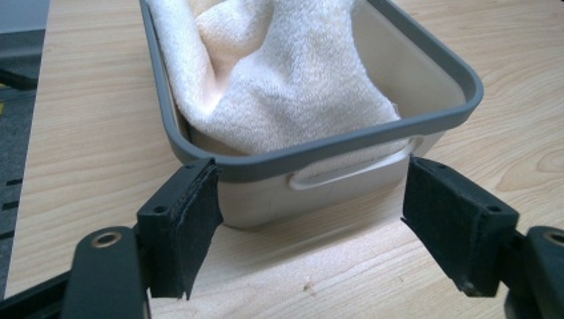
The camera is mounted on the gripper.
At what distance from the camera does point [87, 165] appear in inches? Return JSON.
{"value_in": 8.8}
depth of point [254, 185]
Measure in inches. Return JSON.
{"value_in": 5.9}
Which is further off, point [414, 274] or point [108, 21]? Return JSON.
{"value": "point [108, 21]"}
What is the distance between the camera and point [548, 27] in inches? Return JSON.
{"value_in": 17.4}
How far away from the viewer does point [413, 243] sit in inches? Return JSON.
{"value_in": 8.1}
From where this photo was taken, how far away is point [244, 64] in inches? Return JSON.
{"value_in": 7.0}
